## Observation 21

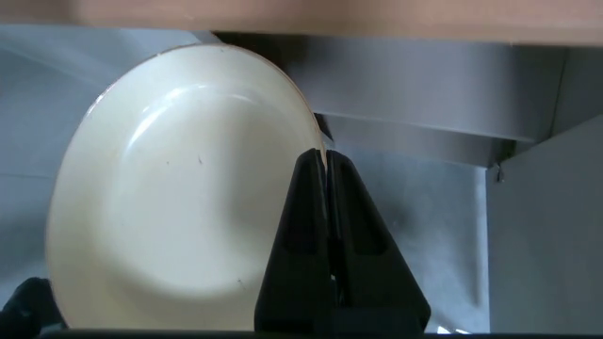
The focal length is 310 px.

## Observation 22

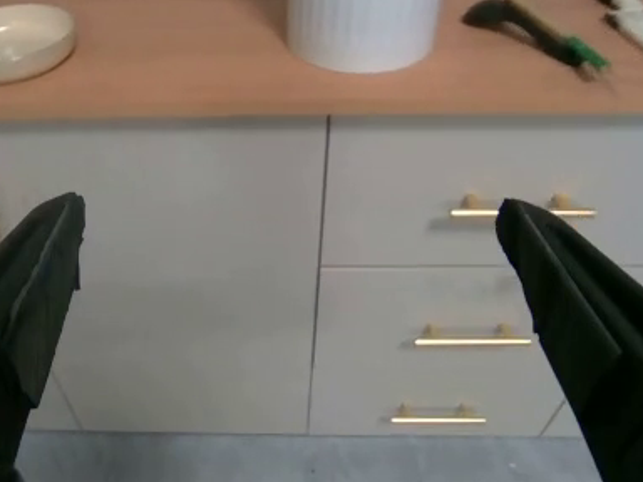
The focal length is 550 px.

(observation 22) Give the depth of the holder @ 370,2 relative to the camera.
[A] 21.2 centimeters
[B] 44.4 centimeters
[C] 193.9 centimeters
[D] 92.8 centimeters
B
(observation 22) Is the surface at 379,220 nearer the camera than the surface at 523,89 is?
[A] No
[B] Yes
A
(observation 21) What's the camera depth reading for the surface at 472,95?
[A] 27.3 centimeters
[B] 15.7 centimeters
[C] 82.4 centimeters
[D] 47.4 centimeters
D
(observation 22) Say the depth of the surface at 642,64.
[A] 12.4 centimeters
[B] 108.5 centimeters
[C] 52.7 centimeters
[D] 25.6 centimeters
C
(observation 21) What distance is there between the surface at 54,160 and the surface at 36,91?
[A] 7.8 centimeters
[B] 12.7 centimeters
B
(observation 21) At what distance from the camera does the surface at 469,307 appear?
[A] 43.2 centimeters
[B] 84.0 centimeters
B
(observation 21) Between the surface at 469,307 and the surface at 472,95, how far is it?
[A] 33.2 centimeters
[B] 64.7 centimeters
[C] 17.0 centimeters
B
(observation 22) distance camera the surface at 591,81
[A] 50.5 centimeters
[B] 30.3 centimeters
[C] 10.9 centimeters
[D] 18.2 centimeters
A
